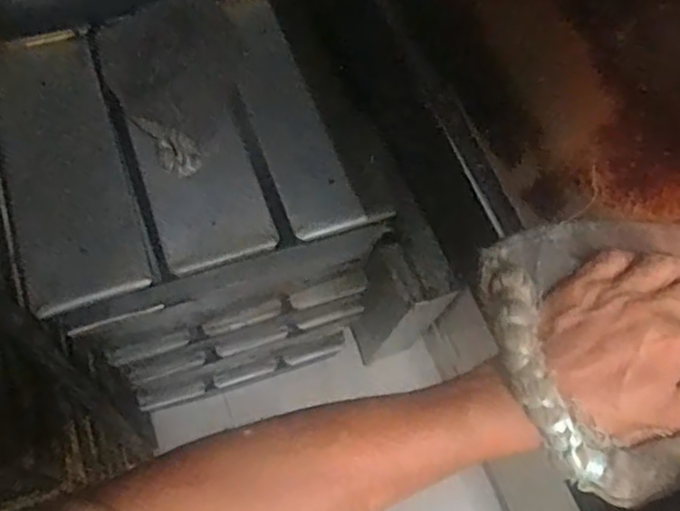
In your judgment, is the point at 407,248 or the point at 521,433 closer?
the point at 521,433

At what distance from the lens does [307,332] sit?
1.126 metres

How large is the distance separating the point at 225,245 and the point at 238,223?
30 mm

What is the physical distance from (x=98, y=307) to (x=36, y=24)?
1.212ft

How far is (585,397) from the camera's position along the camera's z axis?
1.211 ft

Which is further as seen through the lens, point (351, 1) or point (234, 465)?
point (351, 1)

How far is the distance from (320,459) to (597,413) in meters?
0.154

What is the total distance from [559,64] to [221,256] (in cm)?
39.8

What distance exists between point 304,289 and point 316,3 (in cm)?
41.1

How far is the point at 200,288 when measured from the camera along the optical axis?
766 millimetres

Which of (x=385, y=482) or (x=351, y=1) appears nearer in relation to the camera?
(x=385, y=482)

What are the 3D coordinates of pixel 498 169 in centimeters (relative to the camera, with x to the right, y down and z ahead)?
(11.2, -6.2, 46.7)

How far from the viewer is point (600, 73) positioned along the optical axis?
0.518m

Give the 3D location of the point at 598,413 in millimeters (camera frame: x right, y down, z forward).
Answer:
(139, 85, 366)

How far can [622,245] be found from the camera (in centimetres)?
44.1

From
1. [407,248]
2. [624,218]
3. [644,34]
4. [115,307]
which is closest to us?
[624,218]

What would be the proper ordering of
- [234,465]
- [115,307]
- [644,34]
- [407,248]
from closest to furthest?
[234,465] → [644,34] → [115,307] → [407,248]

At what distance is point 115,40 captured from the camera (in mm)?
783

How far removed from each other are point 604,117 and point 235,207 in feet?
1.272

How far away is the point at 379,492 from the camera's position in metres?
0.337

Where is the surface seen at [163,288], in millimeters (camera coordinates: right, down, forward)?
(-202, 37, 723)

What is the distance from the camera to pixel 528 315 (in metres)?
0.379

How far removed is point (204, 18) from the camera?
0.821 m
